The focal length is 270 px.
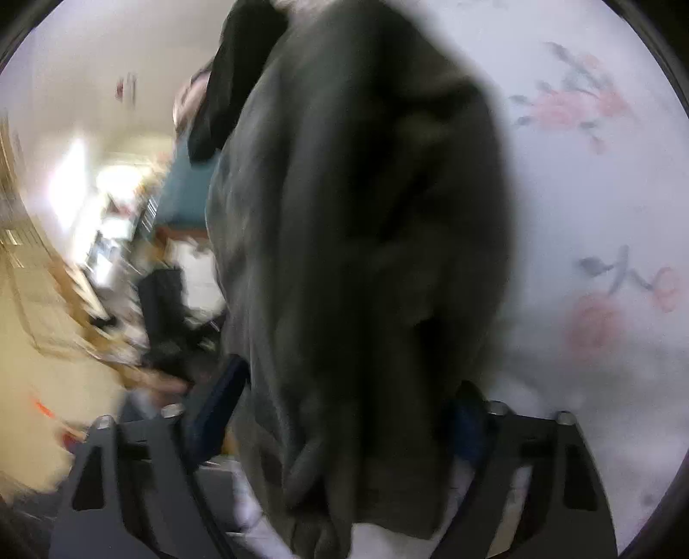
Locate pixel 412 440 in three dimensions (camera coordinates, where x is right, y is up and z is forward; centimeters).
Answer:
(2.4, -4.8, 7.0)

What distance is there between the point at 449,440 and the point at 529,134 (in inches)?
4.33

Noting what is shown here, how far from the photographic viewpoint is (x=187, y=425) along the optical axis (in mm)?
63

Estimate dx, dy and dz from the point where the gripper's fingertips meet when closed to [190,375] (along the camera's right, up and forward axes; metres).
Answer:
(-0.163, -0.063, 0.125)

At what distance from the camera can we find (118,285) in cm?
227.6

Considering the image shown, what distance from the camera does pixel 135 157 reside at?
2.427 meters

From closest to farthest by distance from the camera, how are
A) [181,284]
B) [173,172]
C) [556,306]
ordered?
[556,306] < [181,284] < [173,172]

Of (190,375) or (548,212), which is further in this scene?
(190,375)

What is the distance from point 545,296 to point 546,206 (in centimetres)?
2.9

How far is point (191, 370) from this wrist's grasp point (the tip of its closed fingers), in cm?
21.1

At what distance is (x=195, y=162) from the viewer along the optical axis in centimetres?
33.5

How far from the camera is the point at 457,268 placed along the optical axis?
0.074m

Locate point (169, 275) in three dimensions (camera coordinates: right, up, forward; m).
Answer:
(-0.198, 0.013, 0.275)

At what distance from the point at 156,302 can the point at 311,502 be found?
9.72 inches

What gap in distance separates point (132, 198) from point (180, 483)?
11.942 feet

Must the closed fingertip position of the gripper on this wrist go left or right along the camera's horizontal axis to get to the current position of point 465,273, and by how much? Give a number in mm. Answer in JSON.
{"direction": "right", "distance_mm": 39}

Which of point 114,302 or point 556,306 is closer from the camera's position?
point 556,306

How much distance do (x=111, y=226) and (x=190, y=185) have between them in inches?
119.55

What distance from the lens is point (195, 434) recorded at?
0.200 ft

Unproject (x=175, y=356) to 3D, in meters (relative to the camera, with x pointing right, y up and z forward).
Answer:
(-0.170, -0.074, 0.239)

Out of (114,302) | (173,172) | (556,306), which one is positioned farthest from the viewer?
(114,302)

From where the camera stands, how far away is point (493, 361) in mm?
77

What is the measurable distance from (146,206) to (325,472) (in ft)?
11.935

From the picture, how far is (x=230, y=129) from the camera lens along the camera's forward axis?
0.960 feet

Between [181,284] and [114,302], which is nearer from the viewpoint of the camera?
[181,284]

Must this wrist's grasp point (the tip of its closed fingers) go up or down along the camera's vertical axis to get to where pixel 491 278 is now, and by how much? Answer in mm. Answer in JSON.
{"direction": "up", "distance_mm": 39}

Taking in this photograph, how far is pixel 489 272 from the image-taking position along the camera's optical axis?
0.233ft
